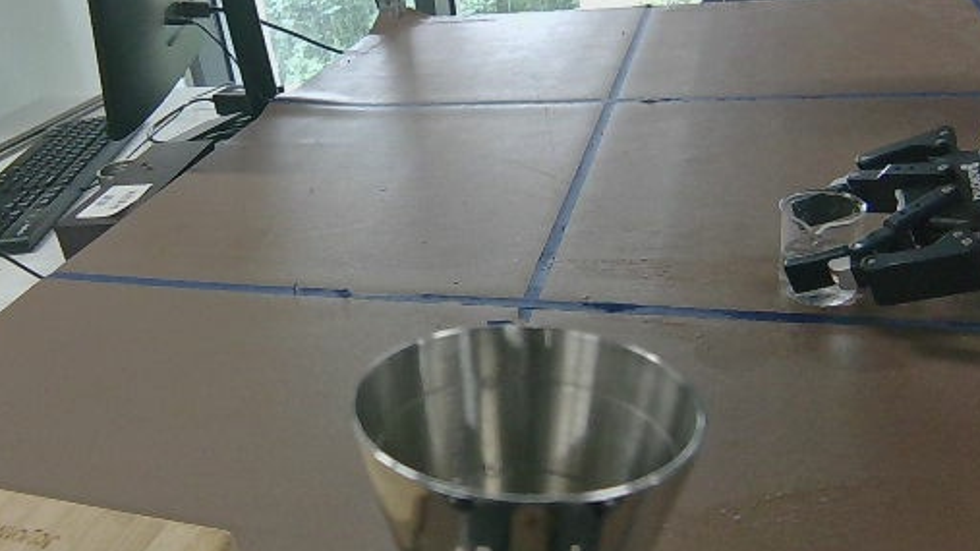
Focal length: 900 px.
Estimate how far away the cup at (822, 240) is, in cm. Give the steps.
True span ≈ 7.2 cm
Edges: (822, 190), (822, 306)
Span in the image = 306 - 190 = 116 px
Distance = focal length × true span / span in the image = 900 × 7.2 / 116 = 55.9 cm
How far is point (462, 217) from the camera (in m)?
0.734
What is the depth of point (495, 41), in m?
1.210
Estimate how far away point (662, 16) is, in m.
1.213
